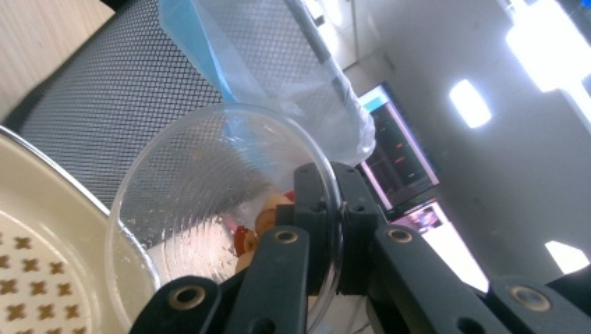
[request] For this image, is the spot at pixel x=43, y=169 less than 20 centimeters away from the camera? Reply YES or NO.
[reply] YES.
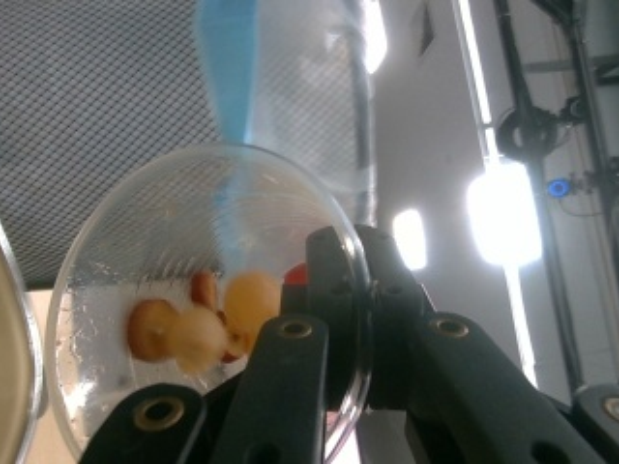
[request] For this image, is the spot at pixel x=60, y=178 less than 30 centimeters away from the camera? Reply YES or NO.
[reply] YES.
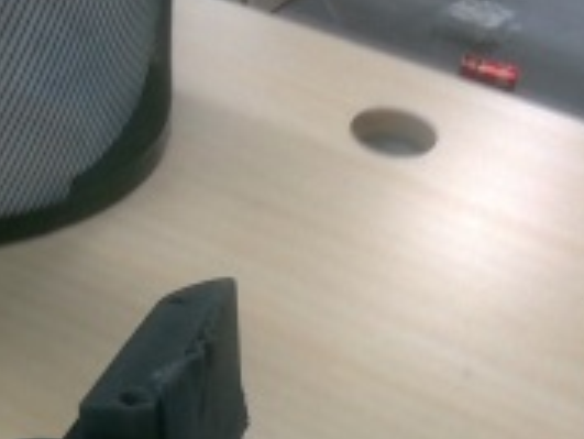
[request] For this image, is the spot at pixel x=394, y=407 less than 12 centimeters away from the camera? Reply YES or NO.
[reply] NO.
